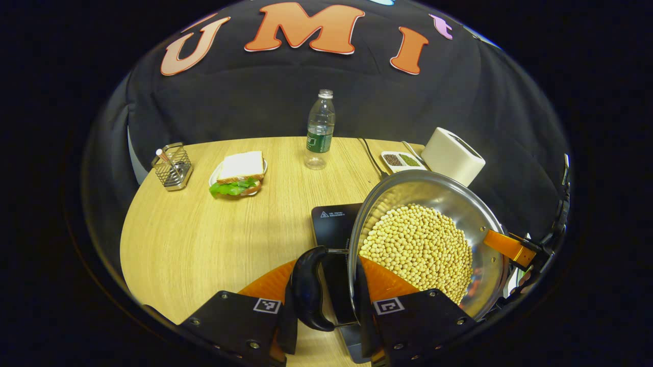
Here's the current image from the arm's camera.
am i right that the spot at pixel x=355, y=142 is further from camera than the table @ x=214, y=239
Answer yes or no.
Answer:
Yes
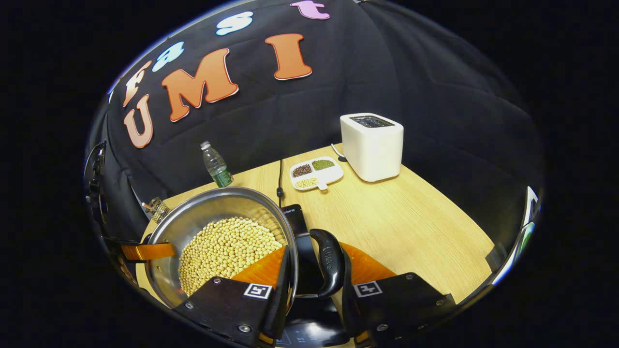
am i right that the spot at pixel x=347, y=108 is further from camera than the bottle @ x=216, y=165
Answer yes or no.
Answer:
Yes
